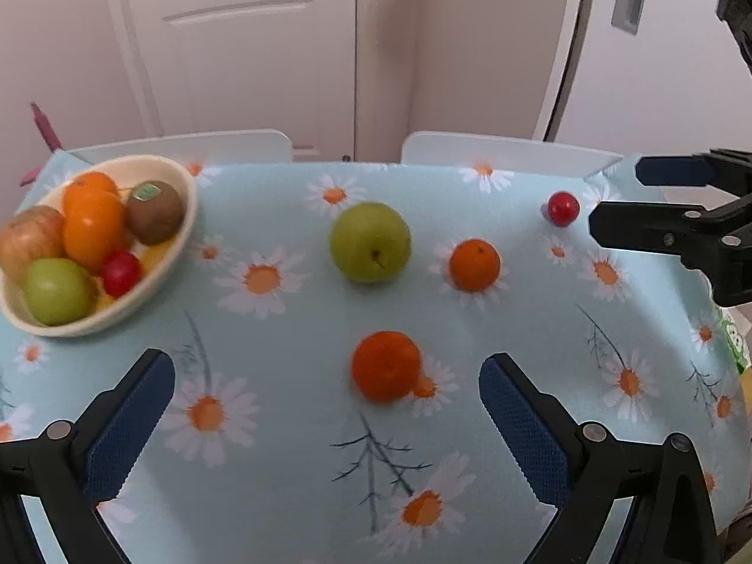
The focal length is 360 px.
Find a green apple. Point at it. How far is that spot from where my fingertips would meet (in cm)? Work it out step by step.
Where the fingertips would meet: pixel (328, 344), depth ≈ 13.1 cm
Green apple: pixel (368, 241), depth ≈ 22.0 cm
Ahead = object depth - fingertip depth = 22.0 - 13.1 = 8.9 cm
Right of the fingertips ≈ 2.4 cm
Down from the fingertips ≈ -4.0 cm
Straight-line distance = √(ahead² + right² + down²) = √(8.9² + 2.4² + (-4.0)²) = 10.0 cm
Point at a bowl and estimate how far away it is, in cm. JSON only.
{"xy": [130, 170], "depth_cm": 31.2}
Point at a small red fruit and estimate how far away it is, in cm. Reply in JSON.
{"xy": [120, 268], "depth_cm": 22.5}
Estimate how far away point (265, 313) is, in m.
0.236
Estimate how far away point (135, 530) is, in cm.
13.5
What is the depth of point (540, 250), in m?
0.266
